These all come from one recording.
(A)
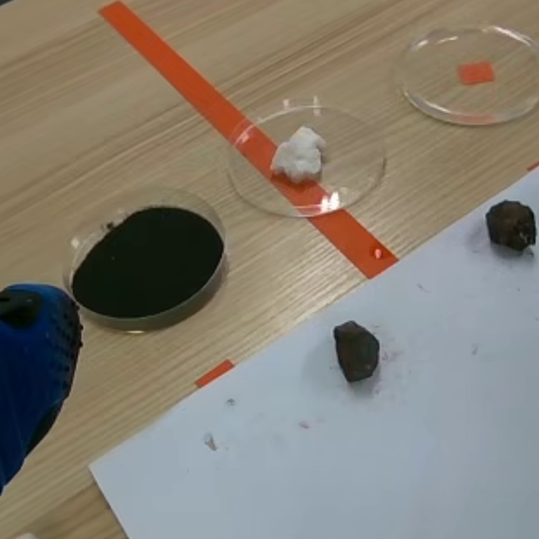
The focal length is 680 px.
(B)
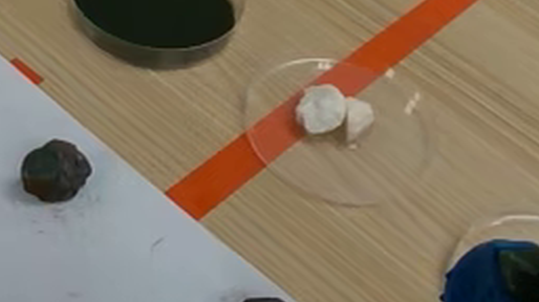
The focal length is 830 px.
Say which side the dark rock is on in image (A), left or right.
right
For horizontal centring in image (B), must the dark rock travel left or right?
right
